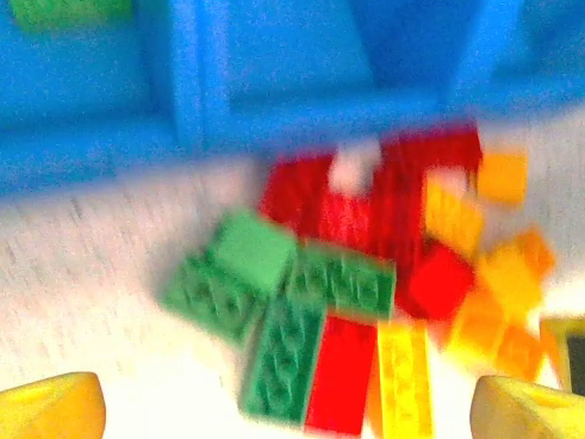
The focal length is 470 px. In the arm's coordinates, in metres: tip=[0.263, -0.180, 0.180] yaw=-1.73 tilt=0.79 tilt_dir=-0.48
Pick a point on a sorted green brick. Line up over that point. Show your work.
Sorted green brick: pixel (278, 379)
Where the gripper would land: (193, 371)
Offset right in the image ≈ 0.041 m
Offset up in the image ≈ -0.004 m
Image right, in the arm's axes = (cos(yaw), sin(yaw)) = (cos(-1.73), sin(-1.73)) = (-0.159, -0.987)
Image up, in the arm's axes = (-sin(yaw), cos(yaw)) = (0.987, -0.159)
Move = offset right × image right + offset up × image up = 0.041 × (-0.159, -0.987) + (-0.004) × (0.987, -0.159) = (-0.010, -0.040) m
New position = tip + move = (0.263, -0.180) + (-0.010, -0.040) = (0.253, -0.220) m
Distance to move = √((-0.010)² + (-0.040)²) = 0.041 m
Lined up to begin with (within 0.02 m)? 0.041 ≥ 0.02, so no
